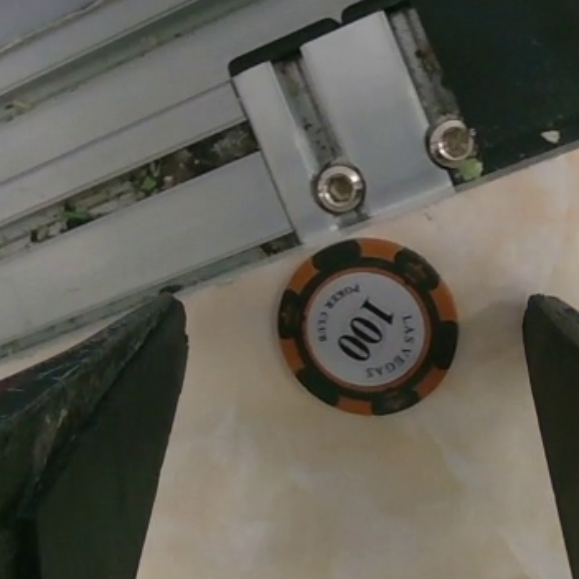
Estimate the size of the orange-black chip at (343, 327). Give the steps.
True size ~ 4.0 cm
Edge pixels: (277, 327), (457, 327)
Size in pixels = 457 - 277 = 180 px
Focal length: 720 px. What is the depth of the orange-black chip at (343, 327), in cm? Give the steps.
Distance from the camera = focal length * true size / size in pixels = 720 * 4.0 / 180 = 16.0 cm
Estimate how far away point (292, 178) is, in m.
0.175
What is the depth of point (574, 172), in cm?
14.8
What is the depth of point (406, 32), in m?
0.170
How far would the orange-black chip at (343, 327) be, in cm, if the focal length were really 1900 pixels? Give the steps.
Distance from the camera = focal length * true size / size in pixels = 1900 * 4.0 / 180 = 42.2 cm
